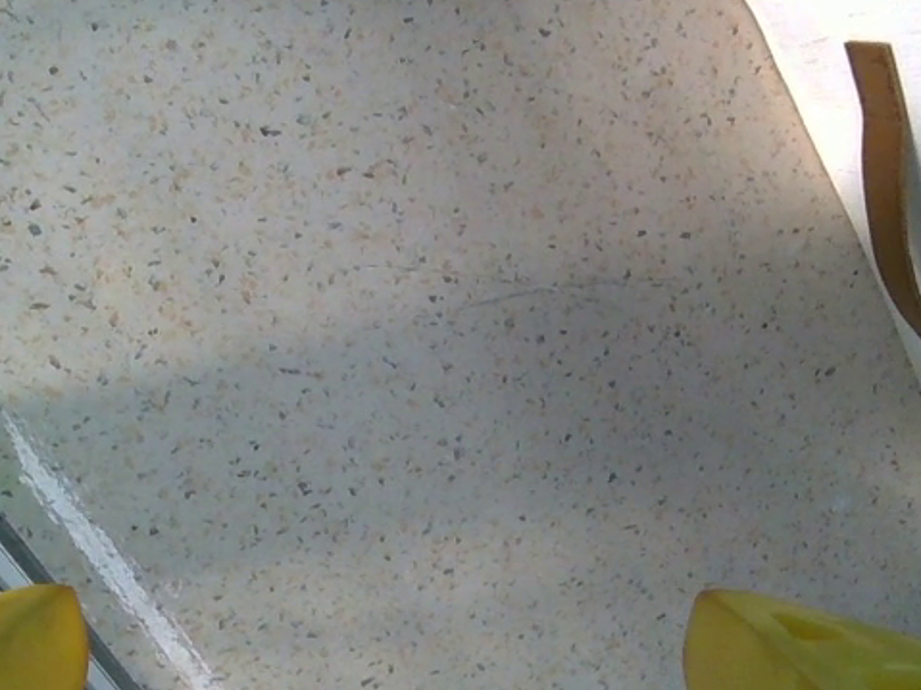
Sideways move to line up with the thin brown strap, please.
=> 182 millimetres right
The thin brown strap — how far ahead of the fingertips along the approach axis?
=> 212 millimetres
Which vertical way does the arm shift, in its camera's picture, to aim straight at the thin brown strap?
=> Up
